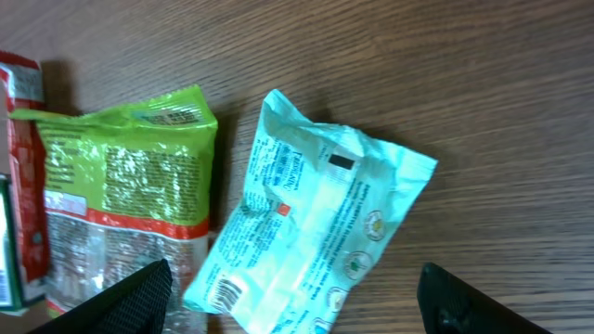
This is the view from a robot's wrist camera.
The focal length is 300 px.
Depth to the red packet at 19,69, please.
about 20.1 centimetres
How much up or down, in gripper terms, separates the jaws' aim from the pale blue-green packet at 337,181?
1.4 centimetres up
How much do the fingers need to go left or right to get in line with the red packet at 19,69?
18.6 centimetres to the left
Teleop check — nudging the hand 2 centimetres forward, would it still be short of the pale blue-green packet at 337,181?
yes
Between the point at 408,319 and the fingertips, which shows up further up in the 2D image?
the fingertips
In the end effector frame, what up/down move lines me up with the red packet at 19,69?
4.7 centimetres up
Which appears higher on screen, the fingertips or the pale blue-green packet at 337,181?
the pale blue-green packet at 337,181
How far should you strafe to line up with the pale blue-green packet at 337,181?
1.8 centimetres to the right
